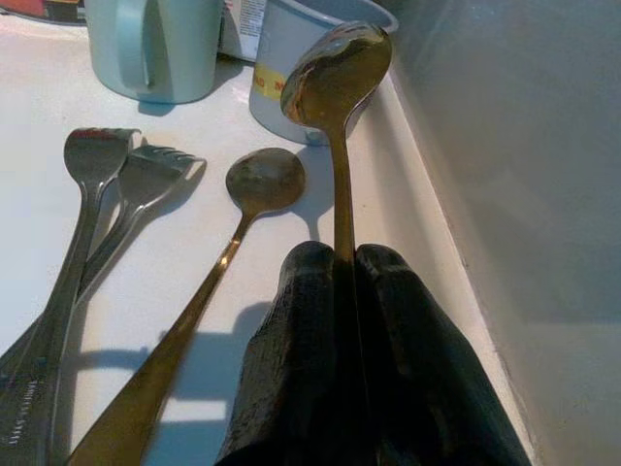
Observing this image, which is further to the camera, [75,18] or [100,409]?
[75,18]

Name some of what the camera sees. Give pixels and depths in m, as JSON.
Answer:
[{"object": "grey mug", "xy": [291, 43], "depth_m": 0.211}]

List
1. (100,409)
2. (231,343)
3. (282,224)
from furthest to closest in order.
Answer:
1. (282,224)
2. (231,343)
3. (100,409)

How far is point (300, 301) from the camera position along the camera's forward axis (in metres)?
0.070

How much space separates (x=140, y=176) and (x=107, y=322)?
72 mm

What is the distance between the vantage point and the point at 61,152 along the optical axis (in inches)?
7.39

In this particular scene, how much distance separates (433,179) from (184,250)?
0.130 meters

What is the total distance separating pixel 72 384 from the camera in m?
0.113

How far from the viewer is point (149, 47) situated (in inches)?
8.52

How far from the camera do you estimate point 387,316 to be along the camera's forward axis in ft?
0.220

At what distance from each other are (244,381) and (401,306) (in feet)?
0.095

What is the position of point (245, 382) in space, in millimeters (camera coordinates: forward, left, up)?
(62, 10, -24)

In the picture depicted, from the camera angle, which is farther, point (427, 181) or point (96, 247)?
point (427, 181)

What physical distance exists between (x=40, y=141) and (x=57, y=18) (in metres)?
0.147

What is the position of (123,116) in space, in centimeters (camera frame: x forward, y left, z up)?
(22.4, 10.5, 6.4)

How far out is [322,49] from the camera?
0.477 feet

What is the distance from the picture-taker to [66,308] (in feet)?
0.429

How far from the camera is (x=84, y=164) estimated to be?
0.564ft
